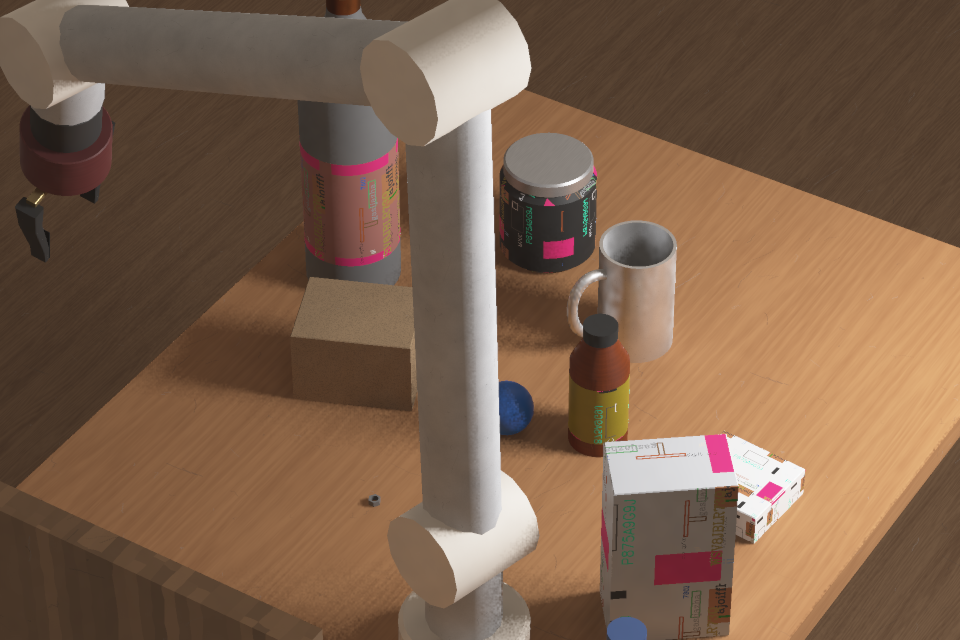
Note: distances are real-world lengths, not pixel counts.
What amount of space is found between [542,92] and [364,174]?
5.150 feet

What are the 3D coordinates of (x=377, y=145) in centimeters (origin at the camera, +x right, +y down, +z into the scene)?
(-9.1, -15.4, 282.6)

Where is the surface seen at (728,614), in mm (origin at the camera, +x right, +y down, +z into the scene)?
(201, 238, 2584)

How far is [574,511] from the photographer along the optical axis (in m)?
2.713

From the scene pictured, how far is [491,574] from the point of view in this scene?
249.5cm

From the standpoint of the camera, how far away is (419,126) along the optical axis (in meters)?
2.210

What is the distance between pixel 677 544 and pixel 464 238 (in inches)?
14.69

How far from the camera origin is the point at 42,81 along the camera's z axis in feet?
8.382

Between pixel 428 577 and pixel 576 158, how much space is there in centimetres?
56.6

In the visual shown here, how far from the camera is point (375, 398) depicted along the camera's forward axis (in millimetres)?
2807

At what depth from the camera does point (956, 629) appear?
3598 millimetres

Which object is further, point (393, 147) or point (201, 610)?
point (393, 147)

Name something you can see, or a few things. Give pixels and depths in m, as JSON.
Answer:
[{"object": "box", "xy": [669, 534], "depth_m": 2.519}]

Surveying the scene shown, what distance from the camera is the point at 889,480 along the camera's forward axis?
274.0cm

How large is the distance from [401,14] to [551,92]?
282mm

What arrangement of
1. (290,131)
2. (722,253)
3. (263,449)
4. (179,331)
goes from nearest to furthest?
(263,449)
(722,253)
(179,331)
(290,131)

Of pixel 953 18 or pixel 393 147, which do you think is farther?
pixel 953 18

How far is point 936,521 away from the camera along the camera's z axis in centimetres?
373.3
